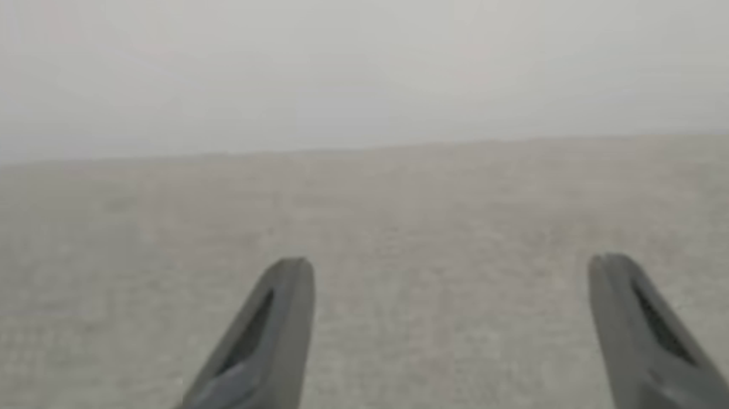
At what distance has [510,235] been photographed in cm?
28.3

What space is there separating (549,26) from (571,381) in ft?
1.255

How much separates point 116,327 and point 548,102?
0.426m

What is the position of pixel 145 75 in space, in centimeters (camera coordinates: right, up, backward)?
(-13.8, 8.3, -46.1)

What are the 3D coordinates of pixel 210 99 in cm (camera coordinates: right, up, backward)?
(-10.2, 7.2, -48.2)

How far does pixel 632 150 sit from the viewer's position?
1.191 feet

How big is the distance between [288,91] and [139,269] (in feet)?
0.845

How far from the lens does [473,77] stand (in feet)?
1.758

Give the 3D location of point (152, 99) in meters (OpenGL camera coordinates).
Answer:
(-0.136, 0.069, -0.469)

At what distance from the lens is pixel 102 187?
31.2 cm

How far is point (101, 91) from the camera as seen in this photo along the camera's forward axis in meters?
0.457

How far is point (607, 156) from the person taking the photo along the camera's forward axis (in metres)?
0.355

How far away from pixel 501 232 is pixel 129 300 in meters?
0.141

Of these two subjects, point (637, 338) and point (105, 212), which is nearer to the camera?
point (637, 338)

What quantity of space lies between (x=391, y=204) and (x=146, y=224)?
9.8 centimetres

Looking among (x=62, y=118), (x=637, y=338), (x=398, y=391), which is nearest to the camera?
(x=637, y=338)

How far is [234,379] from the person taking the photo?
82 millimetres

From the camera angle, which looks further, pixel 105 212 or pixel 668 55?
pixel 668 55

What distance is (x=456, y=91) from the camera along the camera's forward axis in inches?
21.13

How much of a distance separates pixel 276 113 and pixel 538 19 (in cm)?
21.2

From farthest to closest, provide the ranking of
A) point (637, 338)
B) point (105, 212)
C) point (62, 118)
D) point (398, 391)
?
1. point (62, 118)
2. point (105, 212)
3. point (398, 391)
4. point (637, 338)

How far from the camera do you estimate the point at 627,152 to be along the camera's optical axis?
14.15 inches

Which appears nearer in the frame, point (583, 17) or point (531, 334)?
point (531, 334)
